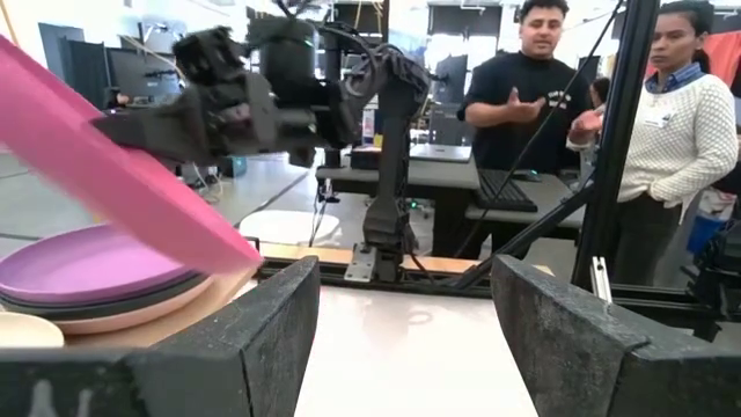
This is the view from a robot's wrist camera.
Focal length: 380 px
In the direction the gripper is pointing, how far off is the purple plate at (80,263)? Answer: I'd say 25.8 centimetres.
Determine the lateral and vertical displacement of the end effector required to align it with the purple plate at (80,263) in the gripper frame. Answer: Move the gripper 32.7 centimetres left and 13.3 centimetres down.
